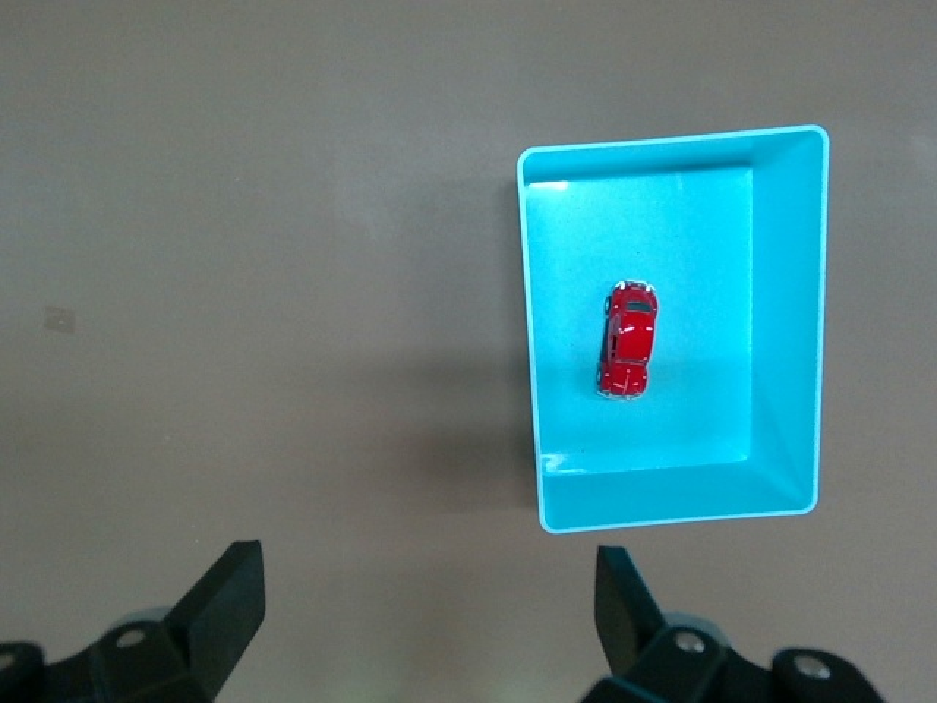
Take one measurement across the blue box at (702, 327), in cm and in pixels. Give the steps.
True size ≈ 25.1 cm
Opposite edges: (529, 339), (821, 320)
Size in pixels = √((821 - 529)² + (339 - 320)²) = 293 px
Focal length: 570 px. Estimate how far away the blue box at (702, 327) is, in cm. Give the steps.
Depth = focal length × true size / size in pixels = 570 × 25.1 / 293 = 48.8 cm
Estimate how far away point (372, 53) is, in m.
0.51
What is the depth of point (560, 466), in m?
0.58
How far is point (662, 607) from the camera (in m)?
0.61
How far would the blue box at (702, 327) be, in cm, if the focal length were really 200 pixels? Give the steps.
Depth = focal length × true size / size in pixels = 200 × 25.1 / 293 = 17.1 cm
